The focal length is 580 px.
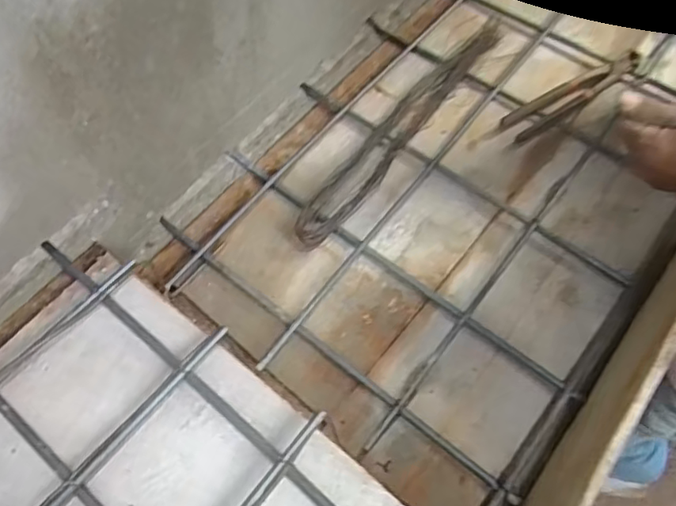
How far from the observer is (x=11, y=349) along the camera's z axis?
552 mm

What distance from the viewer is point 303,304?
26.36 inches

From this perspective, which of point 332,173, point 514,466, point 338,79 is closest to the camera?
point 514,466

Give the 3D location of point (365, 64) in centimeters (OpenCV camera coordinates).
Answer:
(4.0, -27.7, 85.6)

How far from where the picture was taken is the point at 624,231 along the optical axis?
0.711 m

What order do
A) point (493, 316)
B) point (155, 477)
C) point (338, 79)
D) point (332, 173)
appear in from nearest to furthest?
point (155, 477), point (493, 316), point (332, 173), point (338, 79)

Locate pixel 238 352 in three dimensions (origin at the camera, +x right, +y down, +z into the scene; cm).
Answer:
(-11.4, 11.4, 66.5)

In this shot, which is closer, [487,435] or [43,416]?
[43,416]

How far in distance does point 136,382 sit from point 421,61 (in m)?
0.585

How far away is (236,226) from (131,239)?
0.127 m

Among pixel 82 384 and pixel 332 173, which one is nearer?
pixel 82 384

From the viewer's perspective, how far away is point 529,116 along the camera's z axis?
783 millimetres

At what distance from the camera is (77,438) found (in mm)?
506

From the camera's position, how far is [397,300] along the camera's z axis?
0.675 meters

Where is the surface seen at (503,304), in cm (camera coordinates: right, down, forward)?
(18.8, 5.9, 66.4)

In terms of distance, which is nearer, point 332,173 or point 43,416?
point 43,416

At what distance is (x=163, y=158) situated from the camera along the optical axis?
0.628 meters

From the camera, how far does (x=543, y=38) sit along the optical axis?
0.859m

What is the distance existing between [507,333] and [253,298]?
289mm

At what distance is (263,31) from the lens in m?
0.643

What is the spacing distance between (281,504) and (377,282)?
286 millimetres

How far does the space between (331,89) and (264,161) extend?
5.98 inches

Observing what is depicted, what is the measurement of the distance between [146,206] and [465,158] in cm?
40.6
